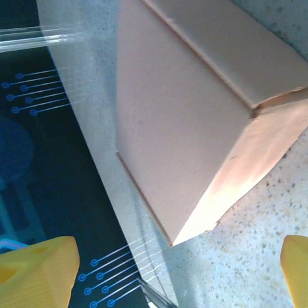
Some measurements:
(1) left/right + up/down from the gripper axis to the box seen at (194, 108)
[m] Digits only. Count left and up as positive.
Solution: (-0.006, 0.045)
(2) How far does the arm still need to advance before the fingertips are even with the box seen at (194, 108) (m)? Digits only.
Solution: 0.030
